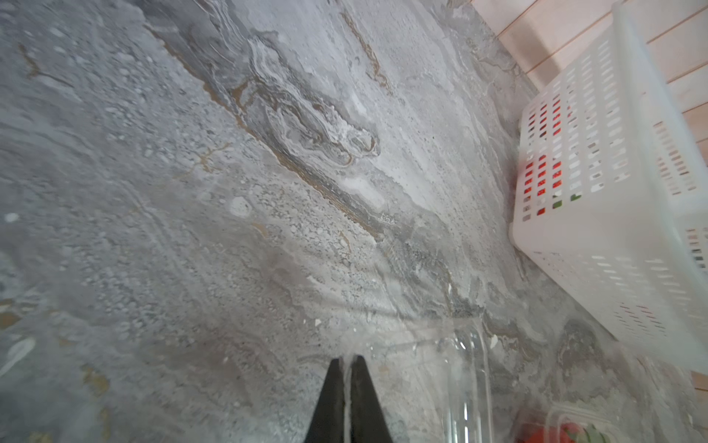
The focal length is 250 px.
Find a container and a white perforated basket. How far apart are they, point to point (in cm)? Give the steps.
Container: at (429, 370), depth ≈ 16.5 cm
White perforated basket: at (610, 223), depth ≈ 17.1 cm
Offset in the image plane ≈ 15.7 cm
Depth offset = 17.1 − 16.5 = 0.6 cm
Straight-line distance = √(offset in the image plane² + depth offset²) = √(15.7² + 0.6²) = 15.7 cm
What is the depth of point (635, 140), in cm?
16.7
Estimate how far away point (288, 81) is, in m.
0.16
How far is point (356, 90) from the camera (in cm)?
18.7
